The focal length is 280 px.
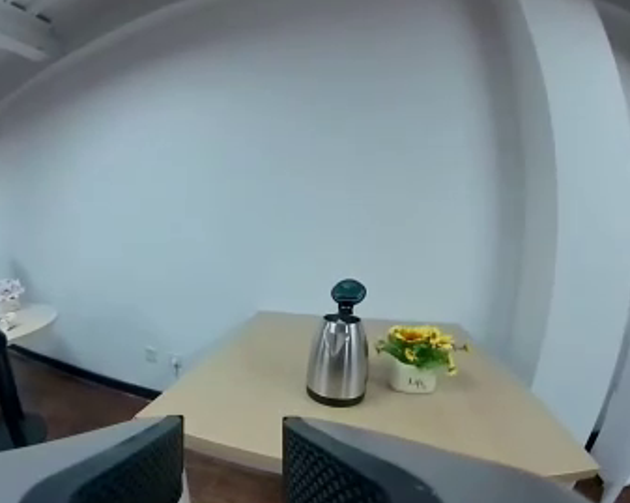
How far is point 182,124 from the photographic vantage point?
4.752 ft

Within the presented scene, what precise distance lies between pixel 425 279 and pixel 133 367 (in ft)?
6.230

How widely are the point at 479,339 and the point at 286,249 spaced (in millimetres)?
1071

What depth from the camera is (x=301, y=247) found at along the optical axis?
4.692 feet

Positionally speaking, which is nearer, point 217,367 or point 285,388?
point 285,388

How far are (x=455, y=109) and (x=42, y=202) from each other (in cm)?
285.0

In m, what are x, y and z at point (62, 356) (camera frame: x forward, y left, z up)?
(1.651, 2.097, -0.878)

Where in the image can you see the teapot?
(337, 359)

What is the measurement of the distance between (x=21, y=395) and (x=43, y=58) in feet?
9.121

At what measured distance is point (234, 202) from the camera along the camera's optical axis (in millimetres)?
1447

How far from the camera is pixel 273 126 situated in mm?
1406

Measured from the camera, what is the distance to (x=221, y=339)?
4.905 ft

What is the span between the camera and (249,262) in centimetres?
145.8

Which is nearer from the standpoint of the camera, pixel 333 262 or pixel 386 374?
pixel 386 374

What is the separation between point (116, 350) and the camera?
158.3cm

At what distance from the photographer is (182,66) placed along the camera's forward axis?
1427mm

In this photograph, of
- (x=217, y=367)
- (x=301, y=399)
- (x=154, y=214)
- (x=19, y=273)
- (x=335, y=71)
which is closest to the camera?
(x=301, y=399)

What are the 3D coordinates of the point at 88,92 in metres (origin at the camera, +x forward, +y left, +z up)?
(1.488, 1.524, 1.232)
